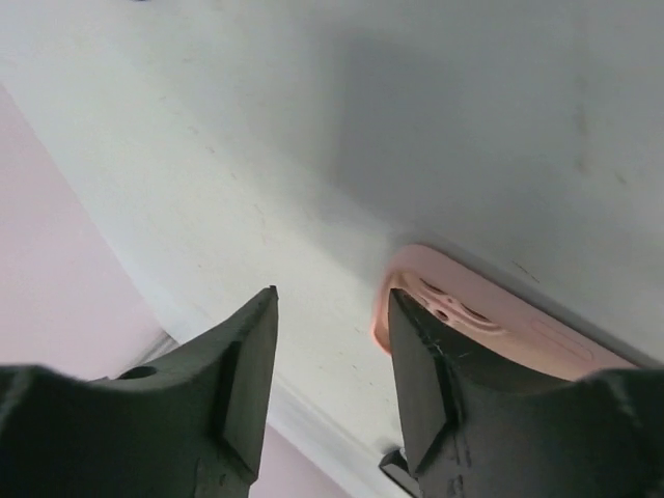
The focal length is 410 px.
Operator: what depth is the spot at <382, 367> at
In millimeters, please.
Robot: 235 mm.
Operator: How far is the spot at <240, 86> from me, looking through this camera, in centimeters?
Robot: 14.4 cm.
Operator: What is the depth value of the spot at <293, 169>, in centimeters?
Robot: 15.8 cm.
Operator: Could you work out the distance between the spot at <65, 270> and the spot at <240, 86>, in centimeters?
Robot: 50.9 cm.
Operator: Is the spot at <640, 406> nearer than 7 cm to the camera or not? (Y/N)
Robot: Y.
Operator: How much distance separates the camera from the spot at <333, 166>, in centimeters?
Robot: 14.2 cm.
